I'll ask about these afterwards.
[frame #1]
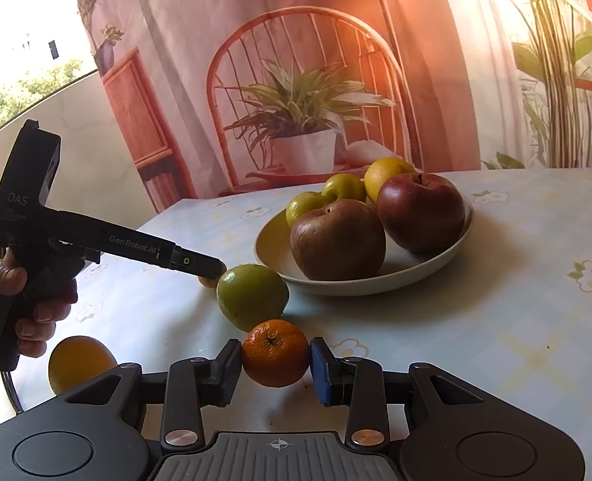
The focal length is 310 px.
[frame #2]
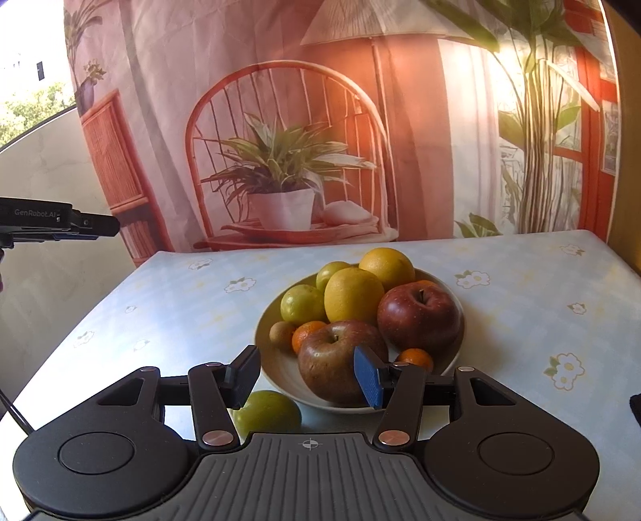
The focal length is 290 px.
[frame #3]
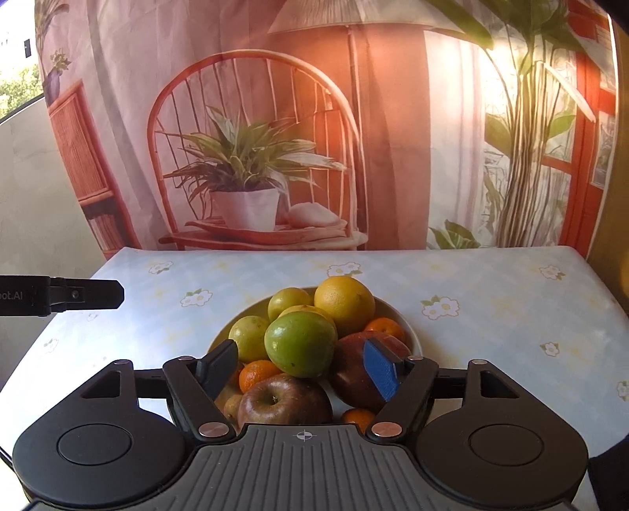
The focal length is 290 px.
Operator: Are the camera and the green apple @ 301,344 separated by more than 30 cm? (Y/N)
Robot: N.
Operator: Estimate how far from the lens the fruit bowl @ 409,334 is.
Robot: ~24.2 cm.
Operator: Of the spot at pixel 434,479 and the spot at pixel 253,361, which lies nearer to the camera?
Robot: The spot at pixel 434,479.
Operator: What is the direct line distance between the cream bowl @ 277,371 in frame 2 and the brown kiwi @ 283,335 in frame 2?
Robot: ~3.5 cm.
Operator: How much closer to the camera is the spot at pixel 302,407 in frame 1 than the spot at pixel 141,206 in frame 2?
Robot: 50.1 cm.
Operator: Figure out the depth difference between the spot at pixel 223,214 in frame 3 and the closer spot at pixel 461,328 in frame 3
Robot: ~28.1 cm.
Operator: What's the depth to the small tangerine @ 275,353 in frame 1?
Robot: ~12.0 cm.
